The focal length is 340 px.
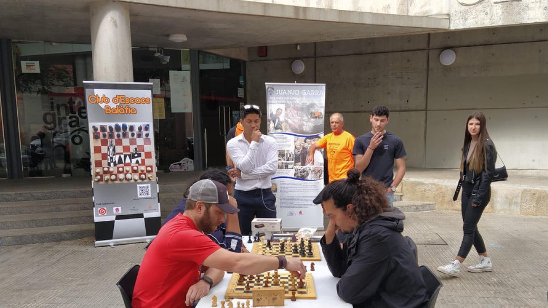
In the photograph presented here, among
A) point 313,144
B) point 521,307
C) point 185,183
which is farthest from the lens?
point 185,183

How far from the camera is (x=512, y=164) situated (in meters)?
7.57

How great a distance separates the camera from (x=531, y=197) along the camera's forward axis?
5946 millimetres

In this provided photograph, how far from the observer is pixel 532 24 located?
6574 mm

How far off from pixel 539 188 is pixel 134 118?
669 cm

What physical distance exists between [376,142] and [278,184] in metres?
1.86

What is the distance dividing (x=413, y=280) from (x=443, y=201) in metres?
5.38

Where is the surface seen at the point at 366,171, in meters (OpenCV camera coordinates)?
(1.06, 0.21, 3.94)

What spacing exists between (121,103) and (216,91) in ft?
13.9

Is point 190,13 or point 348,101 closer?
point 190,13

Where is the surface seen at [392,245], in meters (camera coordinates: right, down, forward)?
(0.58, 0.45, 1.69)

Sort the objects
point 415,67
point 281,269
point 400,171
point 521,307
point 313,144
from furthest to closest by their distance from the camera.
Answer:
point 415,67, point 313,144, point 400,171, point 521,307, point 281,269

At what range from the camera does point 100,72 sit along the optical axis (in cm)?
477

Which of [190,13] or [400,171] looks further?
[190,13]

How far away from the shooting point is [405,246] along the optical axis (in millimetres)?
1743

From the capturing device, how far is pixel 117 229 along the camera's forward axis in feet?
15.9

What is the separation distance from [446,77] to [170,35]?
20.0ft

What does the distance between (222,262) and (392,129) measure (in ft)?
24.5

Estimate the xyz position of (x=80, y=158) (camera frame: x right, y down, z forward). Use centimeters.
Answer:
(-430, 11, 770)

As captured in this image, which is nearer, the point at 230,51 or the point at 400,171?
the point at 400,171

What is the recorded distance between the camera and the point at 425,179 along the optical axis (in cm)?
664

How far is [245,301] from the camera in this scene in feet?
5.73

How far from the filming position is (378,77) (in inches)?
331
